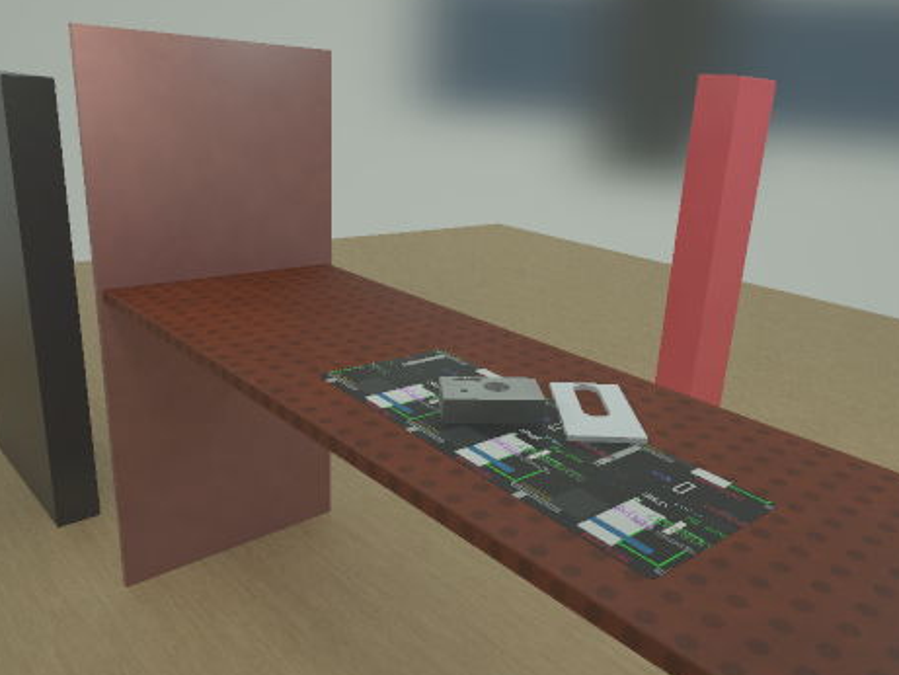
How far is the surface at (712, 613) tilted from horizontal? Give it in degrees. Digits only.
0
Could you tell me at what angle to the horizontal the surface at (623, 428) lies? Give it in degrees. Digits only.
1
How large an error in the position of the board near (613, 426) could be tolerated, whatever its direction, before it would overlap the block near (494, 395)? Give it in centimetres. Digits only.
2.8
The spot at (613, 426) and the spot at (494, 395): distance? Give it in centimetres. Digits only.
18.1
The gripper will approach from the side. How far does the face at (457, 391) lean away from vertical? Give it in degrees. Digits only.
88
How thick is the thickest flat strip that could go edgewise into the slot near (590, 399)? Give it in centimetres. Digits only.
4.4
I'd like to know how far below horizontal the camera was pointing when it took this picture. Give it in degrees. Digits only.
18
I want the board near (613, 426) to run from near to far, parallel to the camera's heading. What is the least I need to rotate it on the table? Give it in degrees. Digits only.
1
